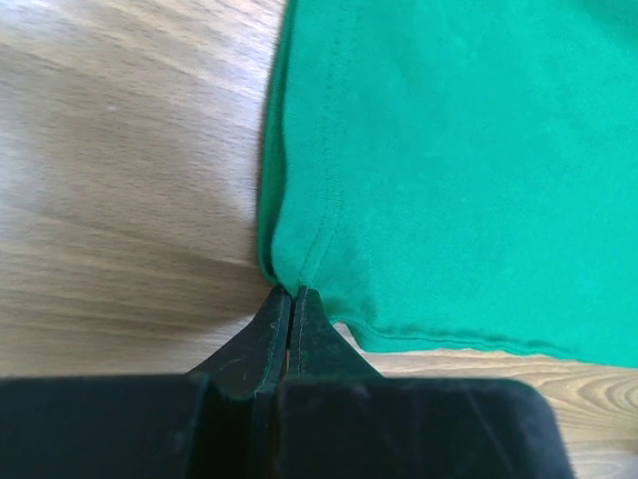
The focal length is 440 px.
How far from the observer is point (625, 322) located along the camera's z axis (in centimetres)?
26.4

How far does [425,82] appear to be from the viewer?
0.472 feet

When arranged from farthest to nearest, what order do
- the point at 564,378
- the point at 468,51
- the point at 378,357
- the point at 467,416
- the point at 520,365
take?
the point at 564,378, the point at 520,365, the point at 378,357, the point at 468,51, the point at 467,416

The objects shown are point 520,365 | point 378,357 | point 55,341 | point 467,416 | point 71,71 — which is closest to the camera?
point 467,416

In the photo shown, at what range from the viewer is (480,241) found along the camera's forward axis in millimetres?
185

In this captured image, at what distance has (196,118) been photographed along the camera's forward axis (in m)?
0.118

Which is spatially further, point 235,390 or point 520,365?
point 520,365

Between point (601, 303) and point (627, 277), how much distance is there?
21 mm

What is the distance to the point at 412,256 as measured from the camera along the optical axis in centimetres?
17.1

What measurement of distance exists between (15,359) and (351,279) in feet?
0.351

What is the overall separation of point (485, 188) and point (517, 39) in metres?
0.054

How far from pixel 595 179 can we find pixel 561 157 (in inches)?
1.18

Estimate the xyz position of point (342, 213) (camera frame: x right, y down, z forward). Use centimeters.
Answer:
(0.8, -0.9, 14.8)

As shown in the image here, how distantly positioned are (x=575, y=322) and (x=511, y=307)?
5.9 centimetres

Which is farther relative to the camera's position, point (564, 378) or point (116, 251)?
point (564, 378)

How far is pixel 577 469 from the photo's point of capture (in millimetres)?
324

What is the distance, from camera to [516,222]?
191 mm

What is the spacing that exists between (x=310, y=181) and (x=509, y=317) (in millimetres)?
134

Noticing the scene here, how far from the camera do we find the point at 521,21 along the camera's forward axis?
0.151 meters

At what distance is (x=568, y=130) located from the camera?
0.183m

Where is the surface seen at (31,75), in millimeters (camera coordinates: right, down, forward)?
(-66, -38, 99)

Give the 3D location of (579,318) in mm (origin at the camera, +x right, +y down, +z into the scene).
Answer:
(145, 44, 241)

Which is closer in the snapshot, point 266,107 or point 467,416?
point 467,416
